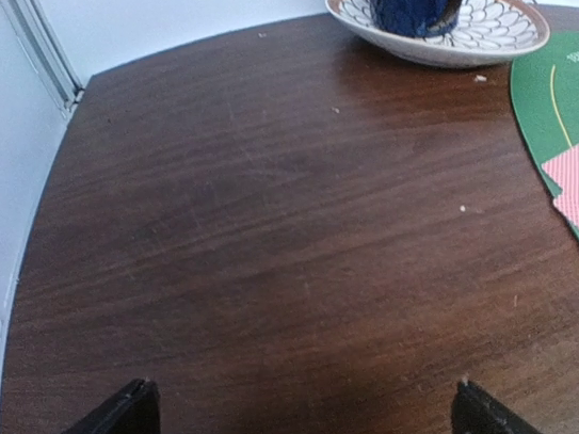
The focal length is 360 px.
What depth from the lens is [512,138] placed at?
0.201 m

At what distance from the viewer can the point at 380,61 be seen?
0.272 m

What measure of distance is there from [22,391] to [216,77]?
0.273 metres

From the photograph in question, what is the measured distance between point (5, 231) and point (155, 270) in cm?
14.8

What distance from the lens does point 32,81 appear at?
11.41 inches

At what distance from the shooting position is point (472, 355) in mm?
130

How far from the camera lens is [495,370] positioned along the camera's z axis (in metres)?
0.124

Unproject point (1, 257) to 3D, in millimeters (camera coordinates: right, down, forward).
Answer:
(-209, 29, 202)

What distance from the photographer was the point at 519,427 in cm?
6.1

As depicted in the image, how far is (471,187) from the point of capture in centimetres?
18.2

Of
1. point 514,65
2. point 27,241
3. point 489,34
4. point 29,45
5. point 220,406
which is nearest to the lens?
point 220,406

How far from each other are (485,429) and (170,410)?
0.405 feet

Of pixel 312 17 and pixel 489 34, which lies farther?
pixel 312 17

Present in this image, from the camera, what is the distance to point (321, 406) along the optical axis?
0.128 metres

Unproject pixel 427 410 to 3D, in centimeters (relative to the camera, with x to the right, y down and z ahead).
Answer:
(5.4, 7.6, 12.0)

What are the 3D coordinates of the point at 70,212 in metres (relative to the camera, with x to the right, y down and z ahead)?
(-0.151, -0.003, 0.216)

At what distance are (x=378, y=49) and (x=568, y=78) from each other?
17.9 cm

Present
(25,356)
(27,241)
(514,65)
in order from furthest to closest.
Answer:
(514,65)
(27,241)
(25,356)

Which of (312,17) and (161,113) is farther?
(312,17)

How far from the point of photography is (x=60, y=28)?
32.5cm

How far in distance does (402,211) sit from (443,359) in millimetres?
79

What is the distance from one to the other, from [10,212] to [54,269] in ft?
0.282
